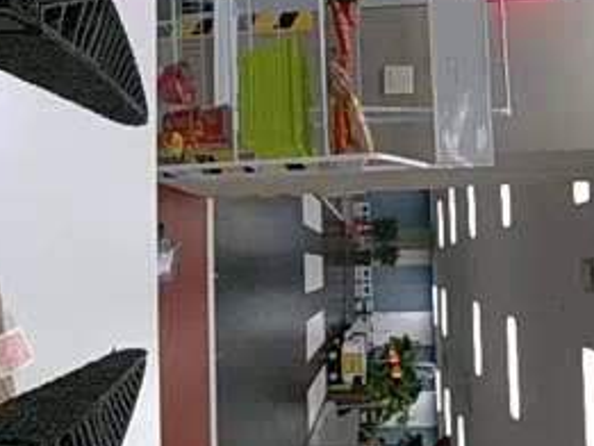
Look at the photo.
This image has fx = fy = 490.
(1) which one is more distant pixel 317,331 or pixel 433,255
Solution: pixel 433,255
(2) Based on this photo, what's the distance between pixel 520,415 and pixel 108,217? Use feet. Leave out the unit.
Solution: 21.1
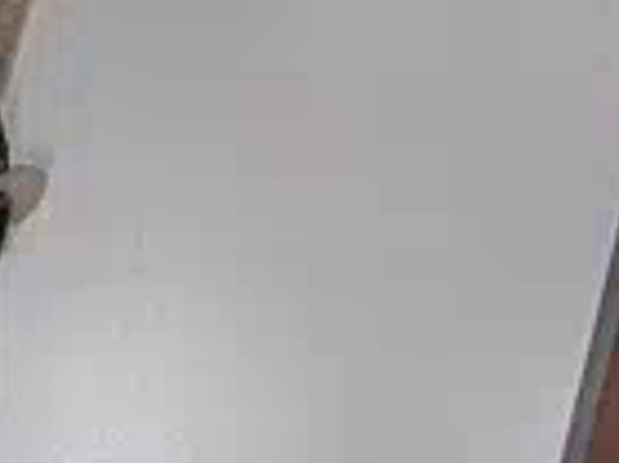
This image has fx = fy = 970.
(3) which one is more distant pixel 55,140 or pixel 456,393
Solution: pixel 456,393
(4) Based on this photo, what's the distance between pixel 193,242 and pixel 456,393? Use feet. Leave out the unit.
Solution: 0.4
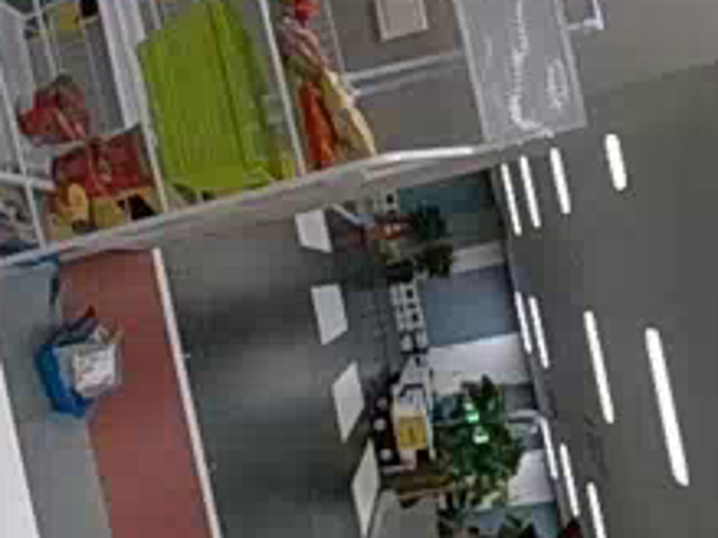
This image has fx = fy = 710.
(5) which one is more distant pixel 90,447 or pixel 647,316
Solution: pixel 647,316
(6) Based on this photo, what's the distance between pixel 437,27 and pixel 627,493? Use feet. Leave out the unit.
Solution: 24.5
